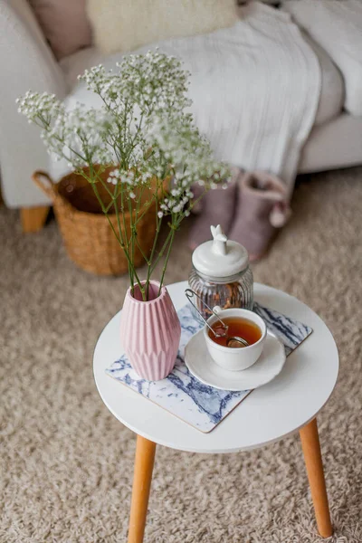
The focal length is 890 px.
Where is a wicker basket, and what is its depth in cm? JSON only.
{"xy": [94, 223], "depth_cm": 195.5}
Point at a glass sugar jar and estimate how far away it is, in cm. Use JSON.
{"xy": [221, 274], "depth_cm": 139.2}
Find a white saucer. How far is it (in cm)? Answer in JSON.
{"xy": [234, 377], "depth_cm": 134.5}
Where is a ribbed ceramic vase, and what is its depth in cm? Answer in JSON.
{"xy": [150, 332], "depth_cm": 131.0}
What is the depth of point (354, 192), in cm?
240.3
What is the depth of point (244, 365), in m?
1.336
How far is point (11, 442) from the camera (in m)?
1.694
